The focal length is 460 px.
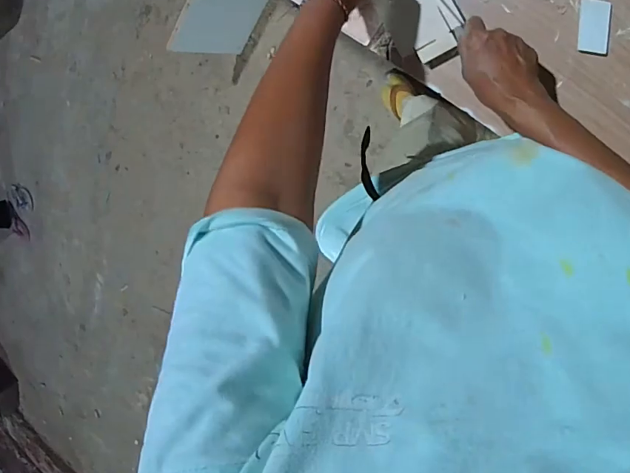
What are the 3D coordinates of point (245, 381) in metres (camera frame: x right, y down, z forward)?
(-0.035, 0.069, 0.209)

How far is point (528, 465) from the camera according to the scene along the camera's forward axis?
15.2cm

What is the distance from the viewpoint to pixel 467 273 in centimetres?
23.1

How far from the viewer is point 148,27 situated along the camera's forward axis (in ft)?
4.989

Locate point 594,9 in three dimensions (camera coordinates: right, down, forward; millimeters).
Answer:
(294, -243, 378)

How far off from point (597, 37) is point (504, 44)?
0.130 metres

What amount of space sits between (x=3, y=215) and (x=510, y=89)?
287.9cm

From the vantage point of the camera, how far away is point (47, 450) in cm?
282.6

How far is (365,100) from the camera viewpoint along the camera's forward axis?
1253 millimetres

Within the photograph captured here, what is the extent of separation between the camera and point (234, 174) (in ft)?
0.947

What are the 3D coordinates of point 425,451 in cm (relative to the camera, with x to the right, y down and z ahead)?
(4.0, 8.9, 16.9)

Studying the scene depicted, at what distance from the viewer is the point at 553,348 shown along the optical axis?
0.617ft

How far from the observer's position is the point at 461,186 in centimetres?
28.5

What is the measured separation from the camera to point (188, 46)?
41.28 inches

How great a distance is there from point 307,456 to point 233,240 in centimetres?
12.8
